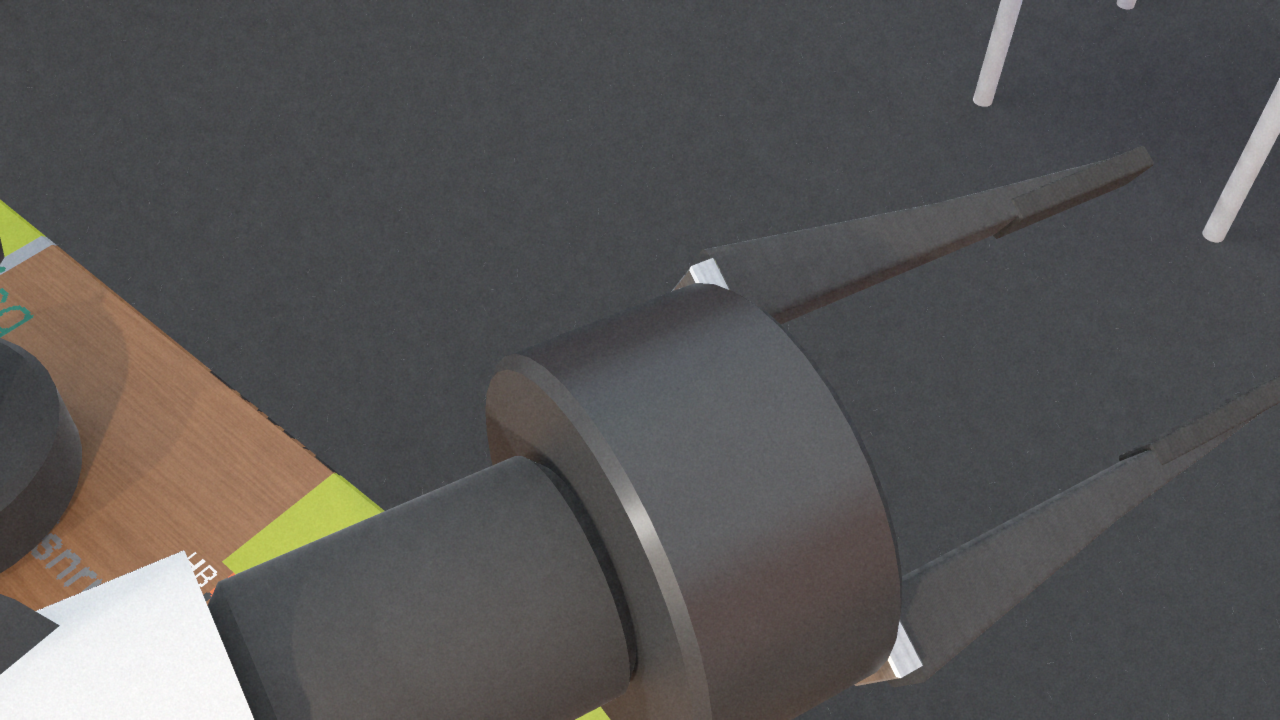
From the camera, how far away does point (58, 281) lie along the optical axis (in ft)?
1.79

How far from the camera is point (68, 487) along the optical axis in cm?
46.4

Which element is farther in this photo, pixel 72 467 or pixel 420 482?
pixel 420 482

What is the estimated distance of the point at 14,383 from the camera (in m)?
0.46

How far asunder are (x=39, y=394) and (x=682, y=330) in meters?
0.33

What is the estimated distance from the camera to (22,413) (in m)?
0.45

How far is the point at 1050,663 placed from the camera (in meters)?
1.26

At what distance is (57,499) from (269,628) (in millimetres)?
307

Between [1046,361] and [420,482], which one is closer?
[420,482]

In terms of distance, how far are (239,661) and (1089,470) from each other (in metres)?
1.35

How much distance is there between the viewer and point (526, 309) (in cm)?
155.2

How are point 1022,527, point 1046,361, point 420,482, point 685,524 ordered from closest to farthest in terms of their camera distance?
point 685,524, point 1022,527, point 420,482, point 1046,361

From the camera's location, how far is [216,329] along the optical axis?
151.5cm

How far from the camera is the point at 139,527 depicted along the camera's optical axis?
0.46m

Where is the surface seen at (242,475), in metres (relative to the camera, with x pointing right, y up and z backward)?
(-0.152, -0.044, -0.481)

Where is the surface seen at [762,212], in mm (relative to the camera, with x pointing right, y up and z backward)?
(163, 197, -1679)

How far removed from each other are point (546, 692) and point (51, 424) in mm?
319

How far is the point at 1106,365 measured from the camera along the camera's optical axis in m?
1.52

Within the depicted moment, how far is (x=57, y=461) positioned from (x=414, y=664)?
31.4 cm

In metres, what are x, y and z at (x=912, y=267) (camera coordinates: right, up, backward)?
(0.059, 0.020, -0.273)

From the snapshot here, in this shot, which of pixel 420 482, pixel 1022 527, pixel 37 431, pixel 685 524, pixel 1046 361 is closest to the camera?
pixel 685 524

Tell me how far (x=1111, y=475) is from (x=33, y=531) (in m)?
0.37

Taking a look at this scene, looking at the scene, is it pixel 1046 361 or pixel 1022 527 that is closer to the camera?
pixel 1022 527
